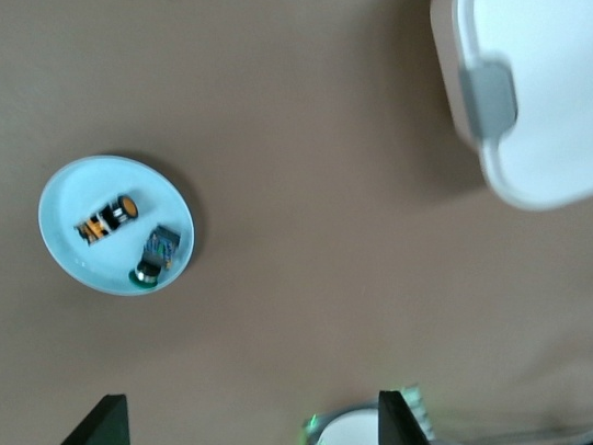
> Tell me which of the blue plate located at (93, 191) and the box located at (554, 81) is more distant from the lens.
The blue plate lies farther out.
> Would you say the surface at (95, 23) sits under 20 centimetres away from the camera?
No
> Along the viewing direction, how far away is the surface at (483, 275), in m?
Roughly 0.596 metres.
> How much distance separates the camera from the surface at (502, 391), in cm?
About 69.5 centimetres from the camera.
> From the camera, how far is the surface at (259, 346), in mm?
I'd say 622 millimetres.
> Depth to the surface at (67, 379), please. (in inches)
24.6 inches.
